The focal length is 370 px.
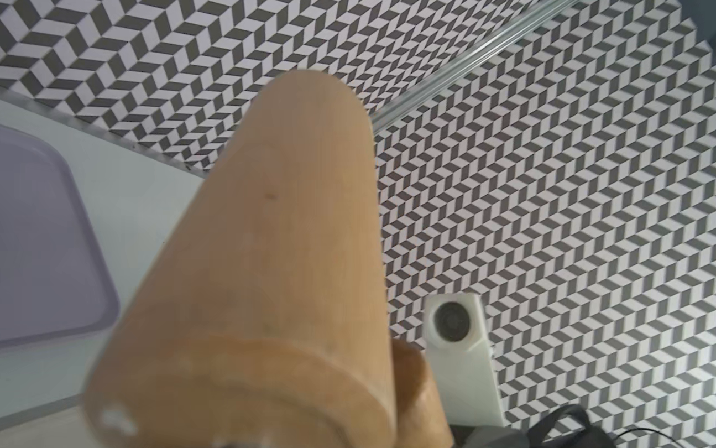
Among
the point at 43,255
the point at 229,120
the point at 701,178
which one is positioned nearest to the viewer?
the point at 43,255

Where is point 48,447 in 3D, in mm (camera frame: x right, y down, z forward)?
(-278, 187, 302)

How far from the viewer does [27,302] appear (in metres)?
0.343

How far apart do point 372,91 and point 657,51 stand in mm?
567

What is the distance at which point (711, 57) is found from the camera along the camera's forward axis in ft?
2.596

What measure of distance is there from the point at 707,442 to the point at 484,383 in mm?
851

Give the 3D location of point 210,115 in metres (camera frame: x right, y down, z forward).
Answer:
(-0.269, -0.184, 0.655)

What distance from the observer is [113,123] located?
0.557m

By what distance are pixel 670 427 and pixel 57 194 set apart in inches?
43.27

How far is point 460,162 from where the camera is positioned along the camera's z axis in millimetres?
863

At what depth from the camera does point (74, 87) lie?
0.474m

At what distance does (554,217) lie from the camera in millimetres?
820

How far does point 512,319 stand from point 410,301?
0.212 m

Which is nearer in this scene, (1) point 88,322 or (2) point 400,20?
(1) point 88,322

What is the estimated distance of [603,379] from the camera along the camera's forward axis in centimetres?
78.2

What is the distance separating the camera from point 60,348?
35.2 cm

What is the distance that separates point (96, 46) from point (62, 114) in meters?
0.124

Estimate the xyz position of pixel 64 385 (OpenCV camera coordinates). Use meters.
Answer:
(-0.294, 0.151, 0.340)

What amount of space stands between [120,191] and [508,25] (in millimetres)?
830

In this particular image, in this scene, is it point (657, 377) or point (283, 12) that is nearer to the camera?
point (283, 12)

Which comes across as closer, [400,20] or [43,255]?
[43,255]

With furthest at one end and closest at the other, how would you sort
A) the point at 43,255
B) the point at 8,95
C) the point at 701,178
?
the point at 701,178 > the point at 8,95 > the point at 43,255

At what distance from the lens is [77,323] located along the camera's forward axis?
1.251ft
